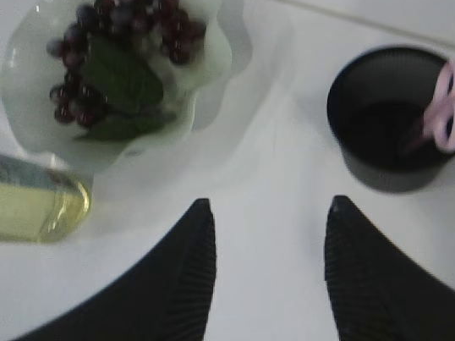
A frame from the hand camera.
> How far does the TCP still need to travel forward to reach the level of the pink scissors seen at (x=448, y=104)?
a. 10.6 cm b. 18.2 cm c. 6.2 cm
a. 10.6 cm
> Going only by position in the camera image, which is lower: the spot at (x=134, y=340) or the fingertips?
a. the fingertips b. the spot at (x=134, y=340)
b. the spot at (x=134, y=340)
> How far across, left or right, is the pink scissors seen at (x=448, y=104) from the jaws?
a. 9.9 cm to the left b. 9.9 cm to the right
b. 9.9 cm to the right
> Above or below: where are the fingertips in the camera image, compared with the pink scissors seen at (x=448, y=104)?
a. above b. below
b. below
